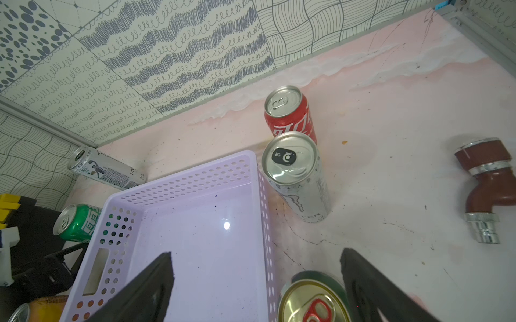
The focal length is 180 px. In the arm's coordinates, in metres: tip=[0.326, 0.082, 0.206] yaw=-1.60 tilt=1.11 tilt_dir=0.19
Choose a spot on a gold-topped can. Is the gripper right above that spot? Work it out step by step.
Gold-topped can: at (314, 299)
Spot straight below the gripper: (293, 273)
Gap right in the image ≈ 0.016 m
Gap up in the image ≈ -0.018 m
Image right, in the arm's axes = (cos(yaw), sin(yaw)) = (cos(-1.60), sin(-1.60)) = (-0.029, -1.000)
Image up, in the arm's axes = (-sin(yaw), cos(yaw)) = (1.000, -0.029)
Move = gap right · image right + gap up · image up = 0.016 · (-0.029, -1.000) + (-0.018) · (1.000, -0.029) = (-0.018, -0.015) m
Goal = tip + move = (0.326, 0.082) + (-0.018, -0.015) = (0.308, 0.067) m
Length of the move = √((-0.018)² + (-0.015)²) = 0.023 m
Lined up (within 0.02 m)? 0.023 ≥ 0.02, so no
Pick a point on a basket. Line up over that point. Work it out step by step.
Basket: at (197, 213)
Spot straight below the gripper: (293, 273)
Gap right in the image ≈ -0.207 m
Gap up in the image ≈ 0.105 m
Image right, in the arm's axes = (cos(yaw), sin(yaw)) = (cos(-1.60), sin(-1.60)) = (-0.029, -1.000)
Image up, in the arm's axes = (-sin(yaw), cos(yaw)) = (1.000, -0.029)
Move = gap right · image right + gap up · image up = -0.207 · (-0.029, -1.000) + 0.105 · (1.000, -0.029) = (0.111, 0.204) m
Goal = tip + move = (0.326, 0.082) + (0.111, 0.204) = (0.437, 0.286) m
Length of the move = √(0.111² + 0.204²) = 0.232 m
Lined up before moving (within 0.02 m)? 0.232 ≥ 0.02, so no
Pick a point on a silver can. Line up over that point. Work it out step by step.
Silver can: at (291, 158)
Spot straight below the gripper: (293, 273)
Gap right in the image ≈ 0.016 m
Gap up in the image ≈ 0.084 m
Image right, in the arm's axes = (cos(yaw), sin(yaw)) = (cos(-1.60), sin(-1.60)) = (-0.029, -1.000)
Image up, in the arm's axes = (-sin(yaw), cos(yaw)) = (1.000, -0.029)
Move = gap right · image right + gap up · image up = 0.016 · (-0.029, -1.000) + 0.084 · (1.000, -0.029) = (0.084, -0.018) m
Goal = tip + move = (0.326, 0.082) + (0.084, -0.018) = (0.410, 0.064) m
Length of the move = √(0.084² + (-0.018)²) = 0.086 m
Lined up before moving (within 0.02 m)? 0.086 ≥ 0.02, so no
